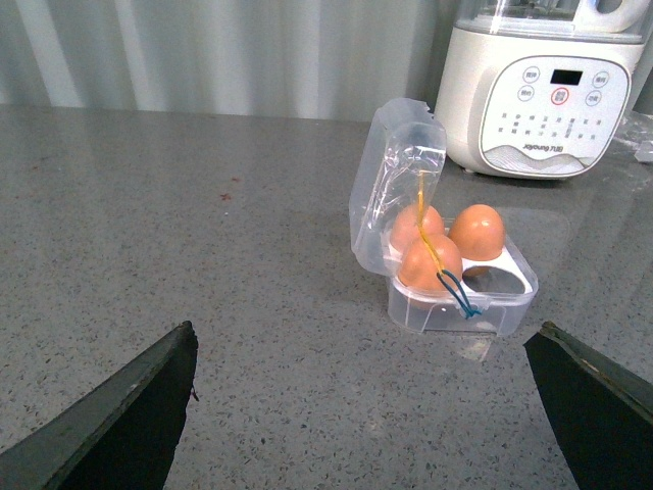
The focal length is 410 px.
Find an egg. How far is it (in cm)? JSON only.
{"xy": [476, 232], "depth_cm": 29.0}
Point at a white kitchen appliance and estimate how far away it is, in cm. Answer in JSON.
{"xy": [536, 82], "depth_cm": 43.9}
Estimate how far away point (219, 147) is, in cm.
59.8
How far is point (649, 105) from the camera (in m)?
0.638
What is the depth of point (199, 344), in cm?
26.2
